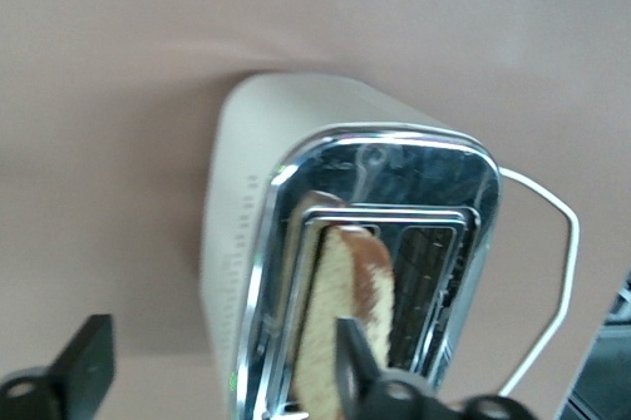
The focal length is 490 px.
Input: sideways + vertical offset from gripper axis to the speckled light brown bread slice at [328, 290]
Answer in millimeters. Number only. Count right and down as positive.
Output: (49, 23)
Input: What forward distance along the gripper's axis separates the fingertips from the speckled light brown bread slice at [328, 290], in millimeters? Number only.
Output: 99
